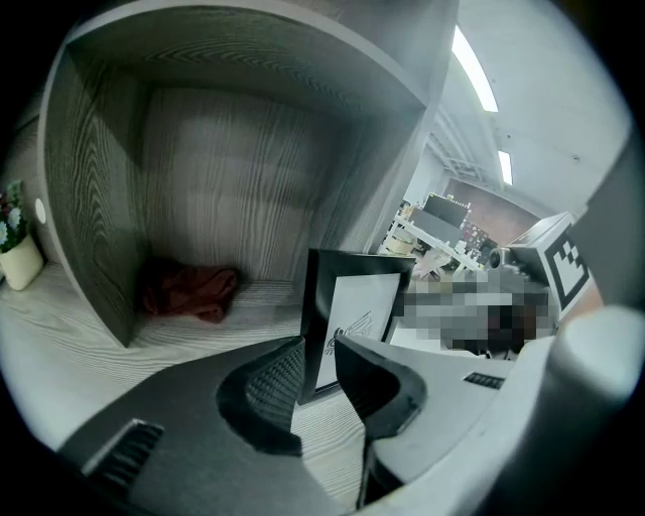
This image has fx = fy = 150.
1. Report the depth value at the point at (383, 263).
Around 4.6 in.
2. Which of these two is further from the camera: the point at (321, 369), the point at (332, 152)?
The point at (332, 152) is deeper.
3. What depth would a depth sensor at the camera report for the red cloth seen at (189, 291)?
About 6.2 in from the camera.
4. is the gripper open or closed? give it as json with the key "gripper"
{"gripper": "open"}
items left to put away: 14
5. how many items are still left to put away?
14 items
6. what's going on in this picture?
a gripper is reaching toward a black picture frame beside a grey wood-grain shelf with a dark red cloth inside, with a cluttered room in the background.
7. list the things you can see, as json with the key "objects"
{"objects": ["grey wood-grain shelf", "dark red cloth", "black picture frame", "potted plant with flowers", "gripper", "black and white square marker", "ceiling lights"]}
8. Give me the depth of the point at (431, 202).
The depth is 70.6 in.
